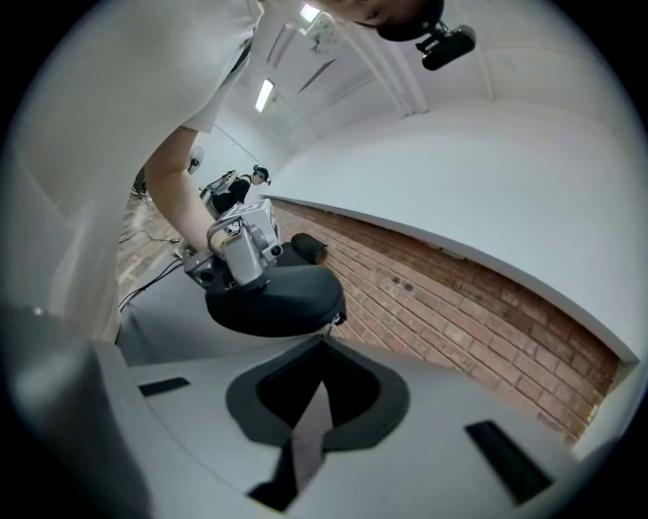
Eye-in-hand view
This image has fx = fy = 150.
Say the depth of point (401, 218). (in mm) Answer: 675 millimeters
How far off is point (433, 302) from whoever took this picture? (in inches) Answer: 21.3 inches
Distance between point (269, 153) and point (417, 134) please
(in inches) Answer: 144.6 inches
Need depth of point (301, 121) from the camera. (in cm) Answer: 235.0 centimeters
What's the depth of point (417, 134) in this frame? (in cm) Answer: 88.1 centimeters
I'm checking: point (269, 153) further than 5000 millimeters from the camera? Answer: No
